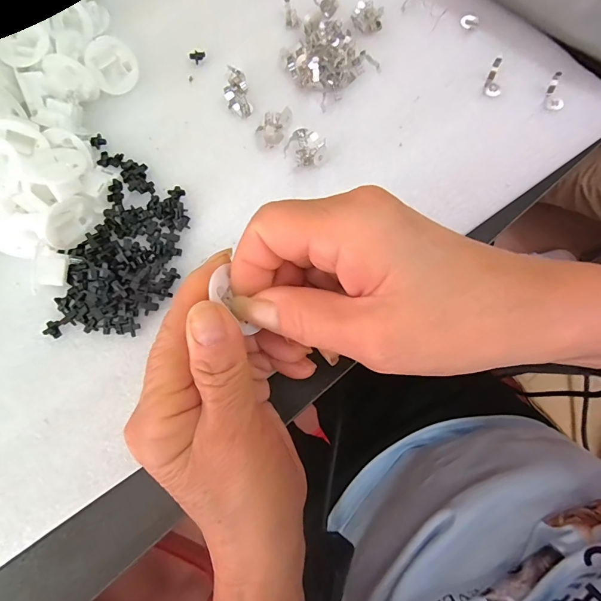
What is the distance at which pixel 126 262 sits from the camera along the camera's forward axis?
0.223m

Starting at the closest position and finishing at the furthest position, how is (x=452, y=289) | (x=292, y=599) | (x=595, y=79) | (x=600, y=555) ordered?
1. (x=452, y=289)
2. (x=292, y=599)
3. (x=600, y=555)
4. (x=595, y=79)

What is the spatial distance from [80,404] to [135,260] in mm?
87

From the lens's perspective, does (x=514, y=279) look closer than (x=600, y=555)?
Yes

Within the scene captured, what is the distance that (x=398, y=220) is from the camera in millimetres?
124

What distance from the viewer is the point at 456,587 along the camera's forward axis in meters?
0.227

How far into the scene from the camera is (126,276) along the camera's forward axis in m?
0.222

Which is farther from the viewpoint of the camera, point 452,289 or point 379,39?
point 379,39

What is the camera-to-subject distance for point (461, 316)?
0.127 m

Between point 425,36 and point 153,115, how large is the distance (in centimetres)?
19.5

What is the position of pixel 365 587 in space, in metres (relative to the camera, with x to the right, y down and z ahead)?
(0.044, 0.197, 0.259)

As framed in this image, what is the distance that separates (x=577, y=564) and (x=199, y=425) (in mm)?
215

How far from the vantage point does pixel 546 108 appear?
24.8 cm

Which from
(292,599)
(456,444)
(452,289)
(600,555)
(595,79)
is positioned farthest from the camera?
(456,444)

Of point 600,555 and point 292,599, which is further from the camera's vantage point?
point 600,555

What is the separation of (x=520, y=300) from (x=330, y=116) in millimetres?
179

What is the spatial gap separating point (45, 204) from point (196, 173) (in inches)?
3.51

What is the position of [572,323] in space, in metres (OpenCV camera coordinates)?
(0.098, 0.008, 0.136)

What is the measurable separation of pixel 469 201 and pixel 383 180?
0.054m

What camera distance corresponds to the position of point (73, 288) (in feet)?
0.736

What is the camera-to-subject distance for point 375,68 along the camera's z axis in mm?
258

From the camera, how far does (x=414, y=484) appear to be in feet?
0.966

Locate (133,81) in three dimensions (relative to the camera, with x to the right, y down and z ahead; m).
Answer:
(-0.115, -0.151, 0.261)
